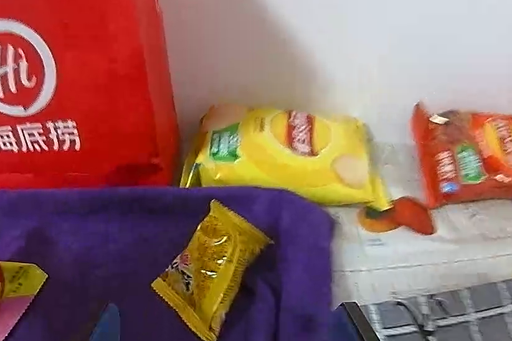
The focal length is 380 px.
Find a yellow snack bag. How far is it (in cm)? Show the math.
Pixel: (202, 280)
Edges: (180, 317), (249, 223)
Span in the image = √((249 - 180)² + (317 - 223)²) = 117 px
True span ≈ 8.3 cm
Depth = focal length × true span / span in the image = 380 × 8.3 / 117 = 27.0 cm
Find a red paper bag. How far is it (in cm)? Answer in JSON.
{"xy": [29, 24], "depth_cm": 22.0}
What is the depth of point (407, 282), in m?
0.28
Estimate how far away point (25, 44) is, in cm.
23.2
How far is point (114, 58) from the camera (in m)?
0.24
